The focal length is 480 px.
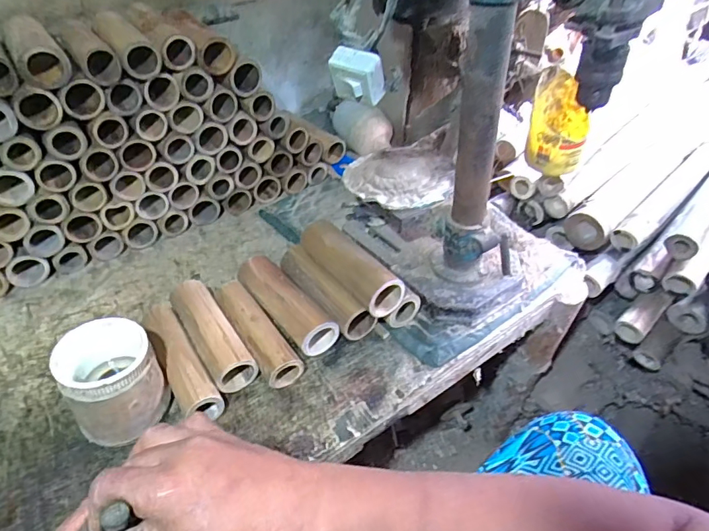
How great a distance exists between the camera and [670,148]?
40.44 inches

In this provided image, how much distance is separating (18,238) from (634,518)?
32.06 inches

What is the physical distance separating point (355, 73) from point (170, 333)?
0.404 metres

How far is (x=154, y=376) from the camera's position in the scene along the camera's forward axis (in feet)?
1.815

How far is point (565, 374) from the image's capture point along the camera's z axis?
3.238 feet

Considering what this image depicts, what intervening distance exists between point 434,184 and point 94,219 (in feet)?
1.762

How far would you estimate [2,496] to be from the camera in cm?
52.6

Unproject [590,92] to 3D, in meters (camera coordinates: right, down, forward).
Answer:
(0.218, -0.160, 0.443)

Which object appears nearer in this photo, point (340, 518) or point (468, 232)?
point (340, 518)

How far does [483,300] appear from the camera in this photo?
0.677m

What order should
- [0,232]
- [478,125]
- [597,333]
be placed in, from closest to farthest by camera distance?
[478,125]
[0,232]
[597,333]

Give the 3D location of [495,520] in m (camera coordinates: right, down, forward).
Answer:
(0.083, 0.152, 0.284)

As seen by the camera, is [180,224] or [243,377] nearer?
[243,377]

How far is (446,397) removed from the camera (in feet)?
3.336

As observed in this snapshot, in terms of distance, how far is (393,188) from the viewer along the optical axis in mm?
702

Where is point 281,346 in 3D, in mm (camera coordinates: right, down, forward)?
(-95, 105, 622)

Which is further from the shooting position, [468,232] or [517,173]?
[517,173]

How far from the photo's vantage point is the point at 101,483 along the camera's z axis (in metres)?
0.267

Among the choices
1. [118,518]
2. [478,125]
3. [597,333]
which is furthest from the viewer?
[597,333]

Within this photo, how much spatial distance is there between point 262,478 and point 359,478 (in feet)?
0.194

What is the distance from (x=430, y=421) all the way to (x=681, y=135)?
818 millimetres

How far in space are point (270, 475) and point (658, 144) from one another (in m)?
1.123

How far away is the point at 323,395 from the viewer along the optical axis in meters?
0.615
